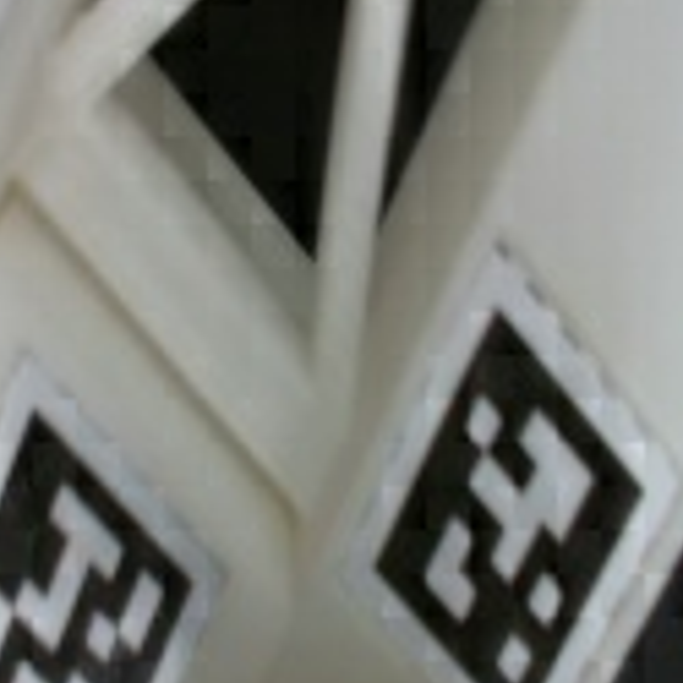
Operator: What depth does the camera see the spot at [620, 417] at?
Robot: 0.084 metres
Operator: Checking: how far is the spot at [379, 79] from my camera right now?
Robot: 0.085 metres
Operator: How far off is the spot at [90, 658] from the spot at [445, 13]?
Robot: 0.106 metres
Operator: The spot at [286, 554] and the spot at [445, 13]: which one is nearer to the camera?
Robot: the spot at [286, 554]
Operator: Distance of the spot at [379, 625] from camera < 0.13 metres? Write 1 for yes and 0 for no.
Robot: 1
